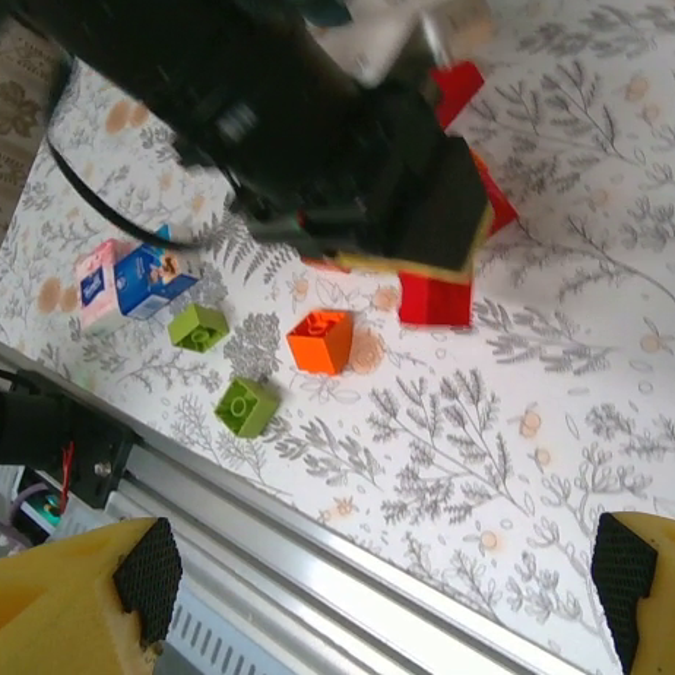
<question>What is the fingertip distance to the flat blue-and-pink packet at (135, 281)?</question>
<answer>444 millimeters</answer>
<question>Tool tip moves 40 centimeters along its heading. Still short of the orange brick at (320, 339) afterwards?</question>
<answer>No</answer>
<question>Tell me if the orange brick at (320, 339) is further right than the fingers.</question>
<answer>No</answer>
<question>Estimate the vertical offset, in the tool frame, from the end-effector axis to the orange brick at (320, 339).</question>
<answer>Down by 90 millimeters</answer>
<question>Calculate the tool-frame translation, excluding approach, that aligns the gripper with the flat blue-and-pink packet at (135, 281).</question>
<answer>Left by 205 millimeters, down by 98 millimeters</answer>
